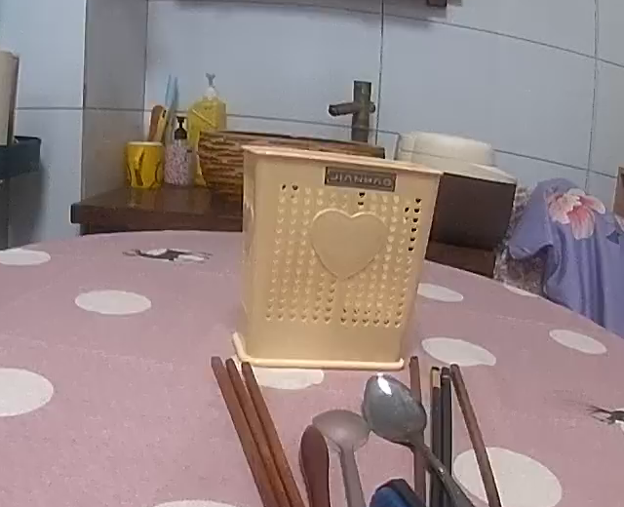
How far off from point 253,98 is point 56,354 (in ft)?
3.82

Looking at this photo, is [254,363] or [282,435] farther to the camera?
[254,363]

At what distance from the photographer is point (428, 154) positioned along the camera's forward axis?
3.354ft

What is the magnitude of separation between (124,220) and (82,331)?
25.55 inches

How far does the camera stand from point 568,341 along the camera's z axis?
609 mm

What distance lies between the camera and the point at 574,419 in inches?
16.53

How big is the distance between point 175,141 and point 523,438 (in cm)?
114.3

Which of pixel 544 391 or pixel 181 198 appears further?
pixel 181 198

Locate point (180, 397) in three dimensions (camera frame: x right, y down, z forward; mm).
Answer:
(-83, 92, 369)

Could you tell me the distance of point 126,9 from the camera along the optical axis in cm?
125.9

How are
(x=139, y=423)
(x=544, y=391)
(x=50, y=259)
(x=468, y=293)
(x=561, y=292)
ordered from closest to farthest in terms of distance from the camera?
1. (x=139, y=423)
2. (x=544, y=391)
3. (x=50, y=259)
4. (x=468, y=293)
5. (x=561, y=292)

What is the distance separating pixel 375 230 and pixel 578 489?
224mm

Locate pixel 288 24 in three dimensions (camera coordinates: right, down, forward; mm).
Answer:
(-31, -570, 1432)

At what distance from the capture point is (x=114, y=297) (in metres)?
0.54

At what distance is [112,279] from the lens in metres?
0.60

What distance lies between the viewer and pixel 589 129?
1474 millimetres

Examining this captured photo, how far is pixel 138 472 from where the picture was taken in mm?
278

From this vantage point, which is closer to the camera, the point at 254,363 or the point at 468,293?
the point at 254,363

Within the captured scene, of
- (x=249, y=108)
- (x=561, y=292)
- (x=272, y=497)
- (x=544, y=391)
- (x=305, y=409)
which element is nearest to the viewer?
(x=272, y=497)

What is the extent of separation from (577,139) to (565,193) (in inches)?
18.90

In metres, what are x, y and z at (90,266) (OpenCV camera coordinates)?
(-0.247, 0.013, 0.636)

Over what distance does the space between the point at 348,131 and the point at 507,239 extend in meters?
0.56

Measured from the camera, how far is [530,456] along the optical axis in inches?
14.01
